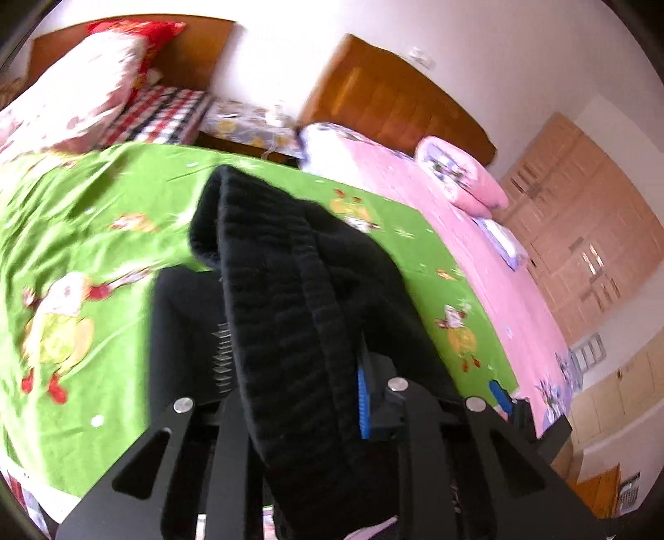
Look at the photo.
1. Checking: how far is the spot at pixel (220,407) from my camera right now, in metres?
0.070 meters
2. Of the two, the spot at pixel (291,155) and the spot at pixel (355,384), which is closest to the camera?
the spot at pixel (355,384)
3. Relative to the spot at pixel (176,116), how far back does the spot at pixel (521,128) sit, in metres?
0.953 meters
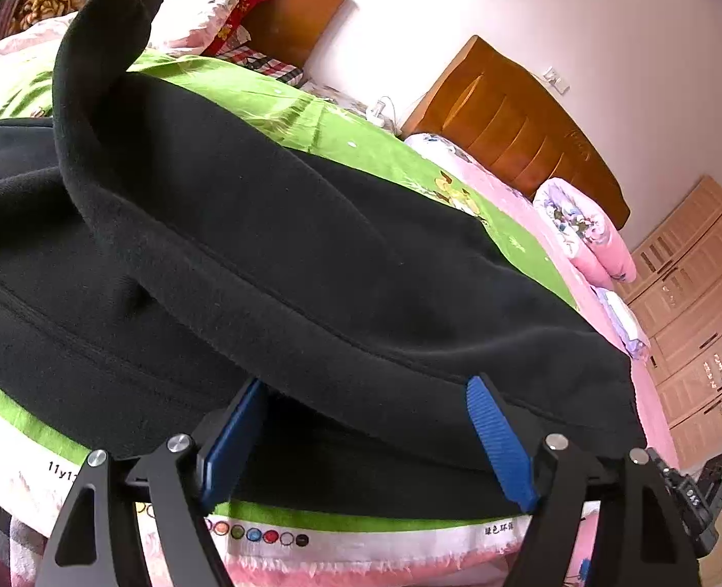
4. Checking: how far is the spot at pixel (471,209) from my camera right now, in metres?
0.516 meters
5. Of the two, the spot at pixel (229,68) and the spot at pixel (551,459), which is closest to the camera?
the spot at pixel (551,459)
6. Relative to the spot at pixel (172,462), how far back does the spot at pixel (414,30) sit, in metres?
1.047 meters
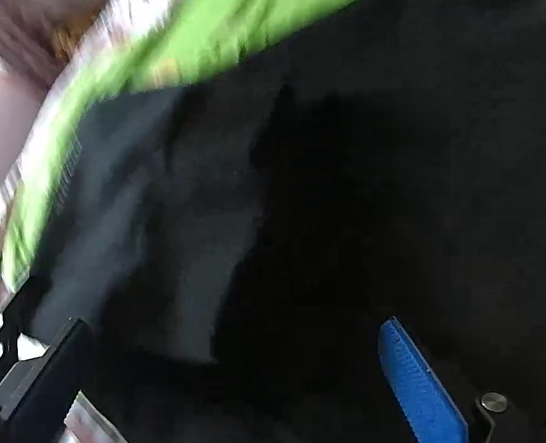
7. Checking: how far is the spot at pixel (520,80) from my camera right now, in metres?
0.120 meters
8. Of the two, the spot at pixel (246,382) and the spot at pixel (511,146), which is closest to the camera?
the spot at pixel (511,146)
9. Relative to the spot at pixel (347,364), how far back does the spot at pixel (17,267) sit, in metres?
0.337 meters
